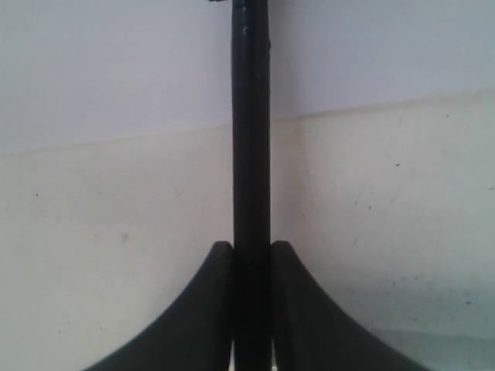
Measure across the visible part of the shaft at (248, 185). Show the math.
Real span ≈ 1.0 cm
Endpoints: (233, 185), (269, 185)
Span in the image = 269 - 233 = 36 px
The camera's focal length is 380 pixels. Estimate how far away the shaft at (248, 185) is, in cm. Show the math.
Depth = focal length · real span / span in the image = 380 · 1.0 / 36 = 10.6 cm
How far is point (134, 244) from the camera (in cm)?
15.4
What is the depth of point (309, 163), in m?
0.140
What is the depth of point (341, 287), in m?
0.133
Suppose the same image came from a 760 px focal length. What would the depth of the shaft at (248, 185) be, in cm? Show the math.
Depth = focal length · real span / span in the image = 760 · 1.0 / 36 = 21.1 cm
